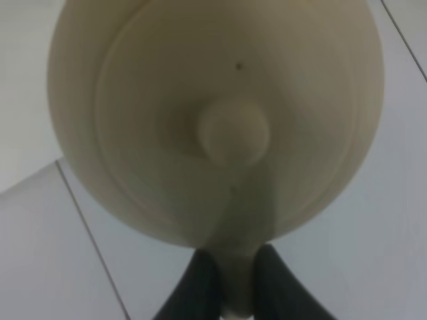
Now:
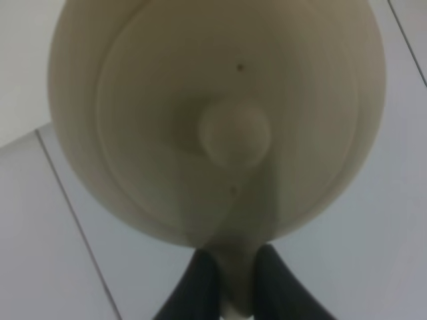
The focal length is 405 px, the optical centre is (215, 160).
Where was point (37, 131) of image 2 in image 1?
[56, 161]
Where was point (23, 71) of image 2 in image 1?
[41, 99]
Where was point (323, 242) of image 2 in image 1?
[344, 257]
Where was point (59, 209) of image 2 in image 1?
[79, 236]
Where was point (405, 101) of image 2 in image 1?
[414, 109]
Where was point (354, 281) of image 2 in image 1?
[379, 295]
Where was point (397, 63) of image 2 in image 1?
[403, 74]
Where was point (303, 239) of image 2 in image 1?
[323, 255]
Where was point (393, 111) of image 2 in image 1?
[403, 120]
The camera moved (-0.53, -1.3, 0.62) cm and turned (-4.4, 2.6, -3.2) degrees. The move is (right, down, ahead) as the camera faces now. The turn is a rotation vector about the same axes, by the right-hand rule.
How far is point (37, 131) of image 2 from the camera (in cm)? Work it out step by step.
Match in image 1: (56, 161)
Lens distortion: small
Corrected for the turn = (56, 161) rotated by (4.4, -2.6, 3.2) degrees = (35, 120)
Parallax in y = 120 - 131 = -11 px
Pixels from centre = 120 - 160 = -40 px
Depth = (focal length * move down - pixels from centre * move ahead) / parallax = (405 * (-1.3) - (-40) * 0.62) / (-11) = (-526.5 - (-24.8)) / (-11) = -501.7 / (-11) = 45.6 cm
